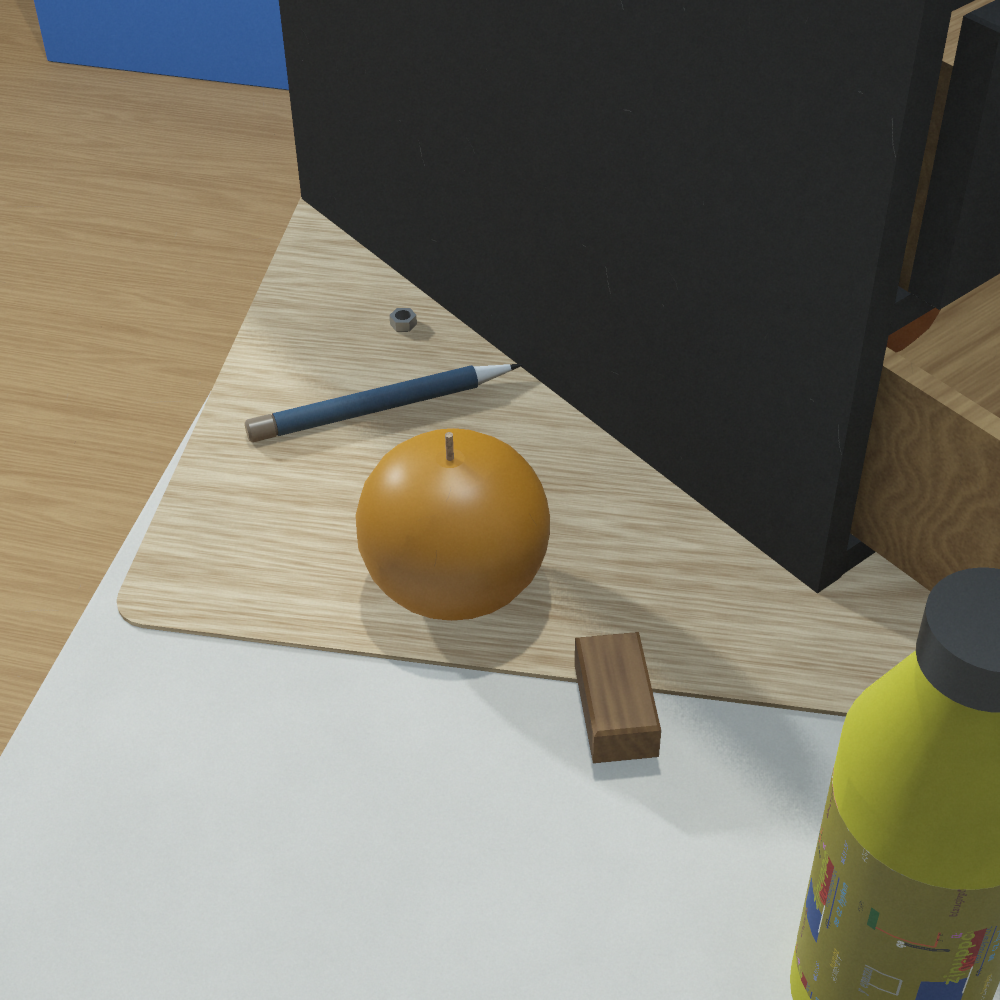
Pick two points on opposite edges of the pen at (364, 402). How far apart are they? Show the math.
Physical size ~ 11.1 cm
Opposite edges: (246, 431), (521, 365)
Size in pixels = sqrt((521 - 246)**2 + (431 - 365)**2) = 283 px
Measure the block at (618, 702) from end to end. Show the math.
Physical size ~ 4.2 cm
Opposite edges: (606, 635), (629, 759)
Size in pixels = sqrt((629 - 606)**2 + (759 - 635)**2) = 126 px
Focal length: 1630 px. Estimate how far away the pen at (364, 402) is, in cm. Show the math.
Distance = focal length * physical size / size in pixels = 1630 * 11.1 / 283 = 63.9 cm
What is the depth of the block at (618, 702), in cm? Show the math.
Distance = focal length * physical size / size in pixels = 1630 * 4.2 / 126 = 54.3 cm
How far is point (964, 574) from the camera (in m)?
0.356
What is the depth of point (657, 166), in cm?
52.2
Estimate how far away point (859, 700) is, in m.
0.386
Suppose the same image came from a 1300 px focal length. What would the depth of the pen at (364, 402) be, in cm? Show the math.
Distance = focal length * physical size / size in pixels = 1300 * 11.1 / 283 = 51.0 cm
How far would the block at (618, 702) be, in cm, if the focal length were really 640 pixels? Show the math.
Distance = focal length * physical size / size in pixels = 640 * 4.2 / 126 = 21.3 cm
